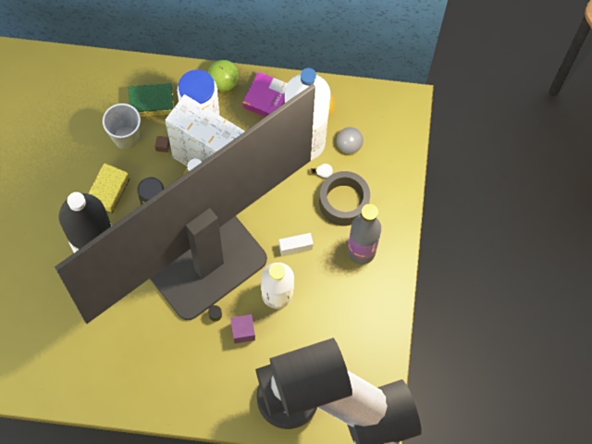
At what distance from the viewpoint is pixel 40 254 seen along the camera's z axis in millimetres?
2494

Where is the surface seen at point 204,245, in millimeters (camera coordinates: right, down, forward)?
(-173, 45, 2308)

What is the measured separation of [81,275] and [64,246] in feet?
1.442

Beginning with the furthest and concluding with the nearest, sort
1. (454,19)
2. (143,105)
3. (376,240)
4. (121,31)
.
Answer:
(454,19), (121,31), (143,105), (376,240)

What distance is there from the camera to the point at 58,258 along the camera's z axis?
2.492 meters

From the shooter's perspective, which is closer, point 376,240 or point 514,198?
point 376,240

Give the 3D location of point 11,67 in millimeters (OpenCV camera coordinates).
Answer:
(-616, -333, 2638)

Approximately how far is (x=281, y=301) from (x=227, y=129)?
0.355m

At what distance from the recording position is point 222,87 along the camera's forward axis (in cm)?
258.8

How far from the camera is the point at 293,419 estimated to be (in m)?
2.352

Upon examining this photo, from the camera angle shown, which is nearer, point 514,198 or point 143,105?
point 143,105

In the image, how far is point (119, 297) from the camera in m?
2.304

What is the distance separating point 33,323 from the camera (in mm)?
2445

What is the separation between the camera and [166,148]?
8.383ft

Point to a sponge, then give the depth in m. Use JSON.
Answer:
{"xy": [152, 99], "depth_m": 2.585}

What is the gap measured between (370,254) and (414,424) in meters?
0.607

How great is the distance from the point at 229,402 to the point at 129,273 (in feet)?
1.160

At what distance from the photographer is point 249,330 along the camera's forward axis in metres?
2.403
